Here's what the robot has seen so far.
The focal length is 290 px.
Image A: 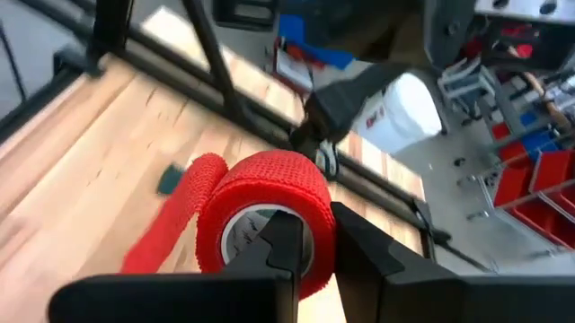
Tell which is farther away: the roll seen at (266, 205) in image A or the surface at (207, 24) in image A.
surface at (207, 24) in image A
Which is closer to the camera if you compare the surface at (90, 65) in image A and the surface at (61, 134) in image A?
surface at (61, 134) in image A
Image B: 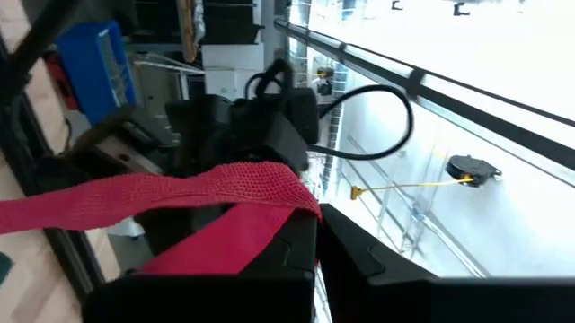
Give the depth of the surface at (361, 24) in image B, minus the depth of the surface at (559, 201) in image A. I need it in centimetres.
113
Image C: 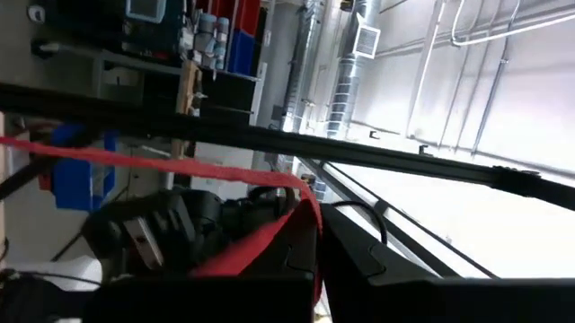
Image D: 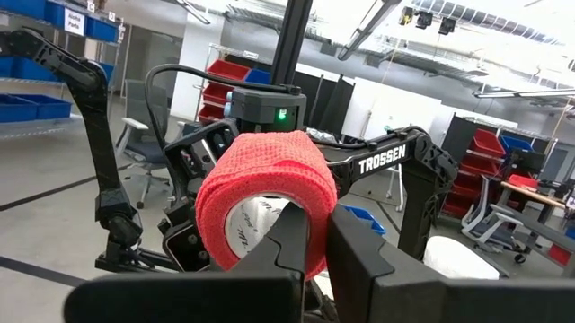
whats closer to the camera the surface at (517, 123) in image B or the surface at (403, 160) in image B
surface at (517, 123) in image B
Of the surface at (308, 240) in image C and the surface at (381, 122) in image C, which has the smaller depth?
surface at (308, 240) in image C
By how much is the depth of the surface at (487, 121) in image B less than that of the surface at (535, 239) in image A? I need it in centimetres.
156
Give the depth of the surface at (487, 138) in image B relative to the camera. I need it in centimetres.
133
